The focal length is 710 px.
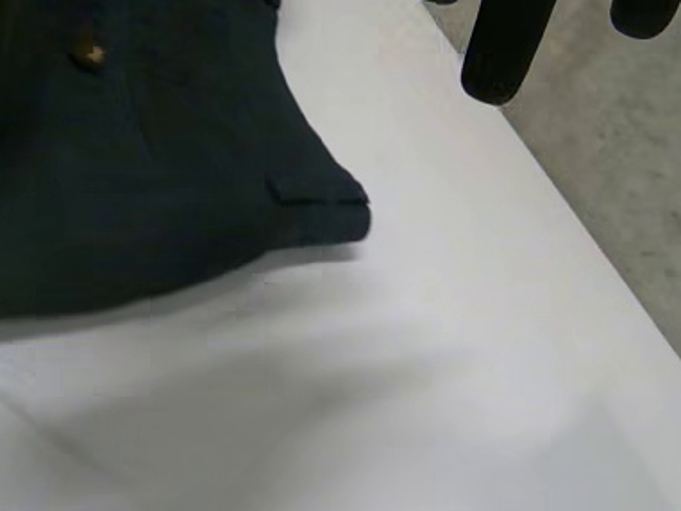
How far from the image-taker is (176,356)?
0.236 metres

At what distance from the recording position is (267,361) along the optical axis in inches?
10.29

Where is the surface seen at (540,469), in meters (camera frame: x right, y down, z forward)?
(0.093, 0.100, 0.332)

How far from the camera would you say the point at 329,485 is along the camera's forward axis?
0.800 feet

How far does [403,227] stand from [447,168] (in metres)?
0.113

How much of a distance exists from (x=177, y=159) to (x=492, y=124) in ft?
1.294

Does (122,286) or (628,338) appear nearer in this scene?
(122,286)

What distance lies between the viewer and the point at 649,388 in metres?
0.482

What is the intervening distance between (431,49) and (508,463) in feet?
1.381

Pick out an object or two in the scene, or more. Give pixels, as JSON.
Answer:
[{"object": "small button", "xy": [84, 54]}]

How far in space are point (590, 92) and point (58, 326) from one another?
51.5cm

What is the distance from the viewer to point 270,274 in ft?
0.967

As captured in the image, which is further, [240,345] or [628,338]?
[628,338]

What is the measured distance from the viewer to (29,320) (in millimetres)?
208

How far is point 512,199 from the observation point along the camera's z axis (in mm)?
535

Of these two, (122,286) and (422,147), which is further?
(422,147)

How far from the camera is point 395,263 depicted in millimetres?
364

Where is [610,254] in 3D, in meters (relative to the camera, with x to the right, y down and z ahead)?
(0.225, -0.001, 0.596)
